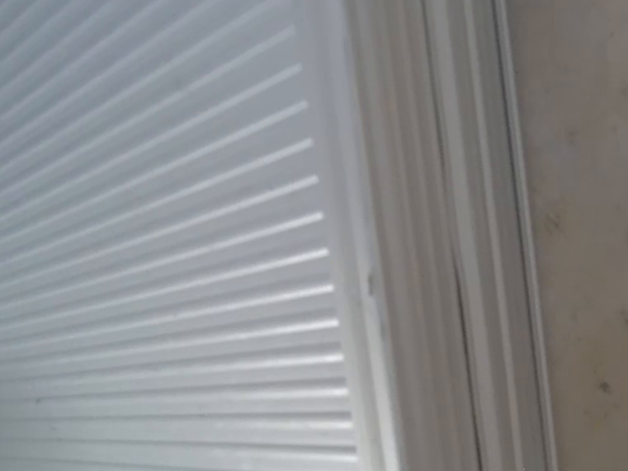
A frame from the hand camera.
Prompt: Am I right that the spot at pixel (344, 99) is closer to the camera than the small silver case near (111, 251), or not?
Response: yes

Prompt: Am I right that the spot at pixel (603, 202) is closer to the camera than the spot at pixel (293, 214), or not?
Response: no

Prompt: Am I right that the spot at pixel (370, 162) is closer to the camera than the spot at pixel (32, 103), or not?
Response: yes

